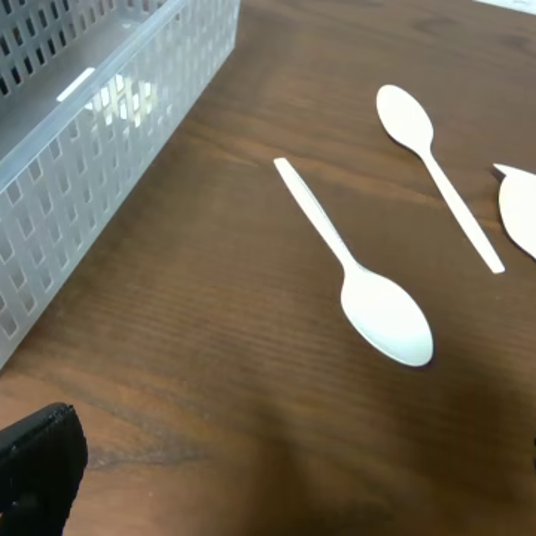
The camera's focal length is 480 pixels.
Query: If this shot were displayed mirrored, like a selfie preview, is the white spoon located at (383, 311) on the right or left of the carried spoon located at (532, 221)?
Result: Right
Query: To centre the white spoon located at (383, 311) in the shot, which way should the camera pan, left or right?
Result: Right
